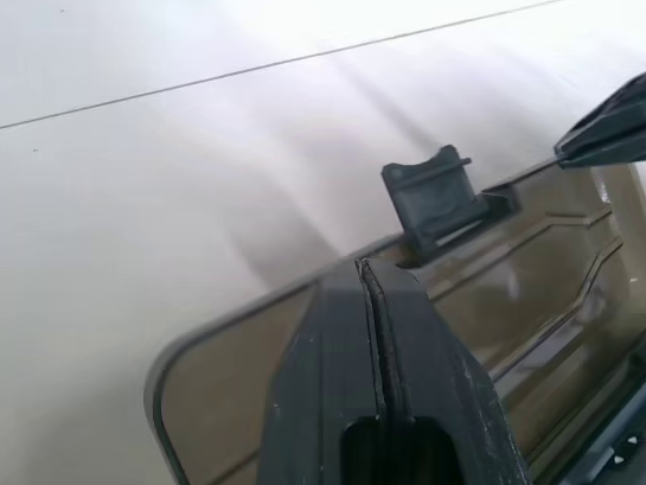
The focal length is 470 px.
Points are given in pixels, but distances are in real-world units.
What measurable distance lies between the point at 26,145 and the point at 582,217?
0.235 meters

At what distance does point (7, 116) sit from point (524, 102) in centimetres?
27.7

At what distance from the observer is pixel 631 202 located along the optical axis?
0.218 meters

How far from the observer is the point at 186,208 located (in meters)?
0.178

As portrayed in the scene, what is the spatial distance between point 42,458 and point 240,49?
21.2 cm

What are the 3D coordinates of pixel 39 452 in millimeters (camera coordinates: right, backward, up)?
(-73, -117, -54)

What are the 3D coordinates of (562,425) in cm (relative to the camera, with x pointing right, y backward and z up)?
(8.3, -16.1, -6.3)

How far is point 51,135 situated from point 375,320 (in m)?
0.172

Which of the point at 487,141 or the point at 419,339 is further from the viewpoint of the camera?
the point at 487,141

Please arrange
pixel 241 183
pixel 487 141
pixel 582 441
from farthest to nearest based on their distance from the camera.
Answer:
pixel 487 141
pixel 241 183
pixel 582 441

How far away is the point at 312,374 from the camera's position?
0.207 feet

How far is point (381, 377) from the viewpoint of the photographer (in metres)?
0.063

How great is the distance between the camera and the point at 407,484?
6.1cm

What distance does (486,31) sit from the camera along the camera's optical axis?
0.346 meters

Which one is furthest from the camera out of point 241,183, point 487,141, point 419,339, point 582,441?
point 487,141

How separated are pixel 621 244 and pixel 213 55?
0.220 metres

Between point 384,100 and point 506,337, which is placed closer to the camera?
point 506,337

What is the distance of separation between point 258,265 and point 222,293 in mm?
18

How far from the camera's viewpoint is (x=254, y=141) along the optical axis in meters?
0.209

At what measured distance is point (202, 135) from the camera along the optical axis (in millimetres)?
204

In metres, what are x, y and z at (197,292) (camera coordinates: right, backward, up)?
(-0.042, -0.155, -0.017)

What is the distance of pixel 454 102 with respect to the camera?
0.270 metres
